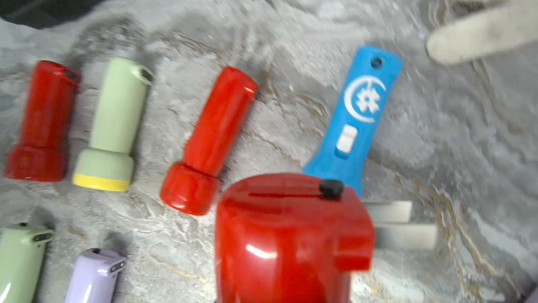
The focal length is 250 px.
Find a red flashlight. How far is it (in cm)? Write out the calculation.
Location: (189, 189)
Edge pixels: (179, 210), (242, 72)
Size in pixels = √((242 - 179)² + (210 - 72)²) = 152 px
True size ≈ 12.0 cm
Depth = focal length · true size / size in pixels = 250 · 12.0 / 152 = 19.7 cm
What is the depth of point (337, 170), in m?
0.180
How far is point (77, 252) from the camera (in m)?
0.274
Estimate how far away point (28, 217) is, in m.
0.296
